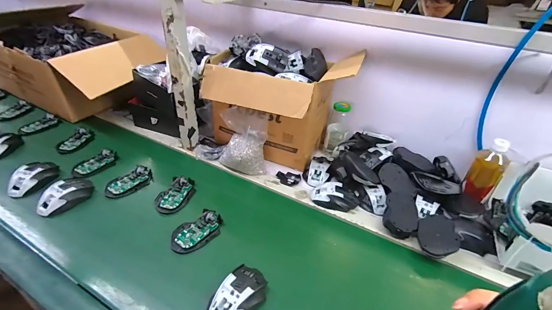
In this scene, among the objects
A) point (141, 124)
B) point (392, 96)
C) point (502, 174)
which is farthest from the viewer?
point (141, 124)

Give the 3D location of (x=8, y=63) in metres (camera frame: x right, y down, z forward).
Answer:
(-0.853, -0.291, 0.910)

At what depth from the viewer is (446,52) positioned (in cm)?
70.4

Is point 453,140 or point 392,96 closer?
point 453,140

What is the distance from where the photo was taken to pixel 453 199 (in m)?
0.709

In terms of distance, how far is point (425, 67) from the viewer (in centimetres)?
75.0

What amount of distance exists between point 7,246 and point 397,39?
0.983m

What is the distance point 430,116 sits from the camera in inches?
30.58

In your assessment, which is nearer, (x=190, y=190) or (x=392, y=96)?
(x=190, y=190)

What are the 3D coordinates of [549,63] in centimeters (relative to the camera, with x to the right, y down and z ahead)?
(55.5, -18.6, 58.1)

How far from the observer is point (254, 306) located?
475mm

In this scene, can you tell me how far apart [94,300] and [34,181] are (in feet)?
1.250

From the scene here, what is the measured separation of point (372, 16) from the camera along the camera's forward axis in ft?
2.442

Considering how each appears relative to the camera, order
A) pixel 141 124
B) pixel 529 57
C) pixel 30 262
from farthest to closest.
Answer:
pixel 141 124 > pixel 529 57 > pixel 30 262

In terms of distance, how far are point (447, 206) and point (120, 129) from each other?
3.137 ft

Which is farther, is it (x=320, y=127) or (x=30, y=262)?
(x=320, y=127)

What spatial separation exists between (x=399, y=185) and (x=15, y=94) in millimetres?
1367

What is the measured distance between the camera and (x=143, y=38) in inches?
44.58

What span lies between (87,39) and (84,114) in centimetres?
31.1

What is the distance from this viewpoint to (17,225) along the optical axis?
23.43 inches

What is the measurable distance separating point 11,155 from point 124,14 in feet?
2.844

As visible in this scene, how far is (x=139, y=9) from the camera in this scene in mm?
1385

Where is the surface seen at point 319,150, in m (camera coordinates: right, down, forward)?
(0.135, -0.013, 0.896)
